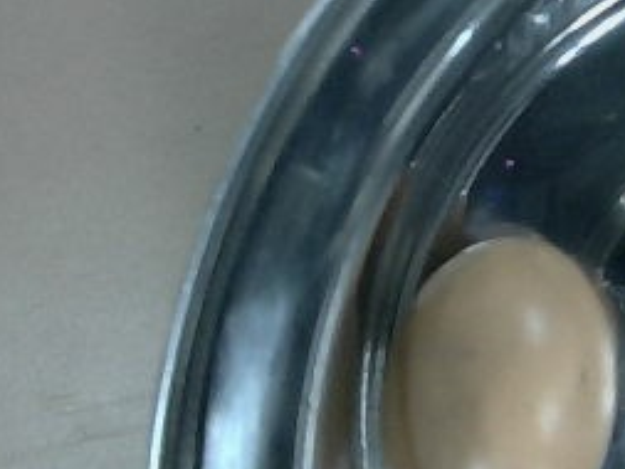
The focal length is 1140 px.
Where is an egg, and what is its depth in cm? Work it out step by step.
Position in the image: (497, 408)
Edges: (384, 399), (613, 399)
Span in the image = 613 - 384 = 229 px
True span ~ 4.7 cm
Distance from the camera = focal length * true span / span in the image = 1140 * 4.7 / 229 = 23.4 cm
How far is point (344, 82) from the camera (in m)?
0.188
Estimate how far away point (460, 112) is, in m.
0.211
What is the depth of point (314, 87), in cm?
18.5
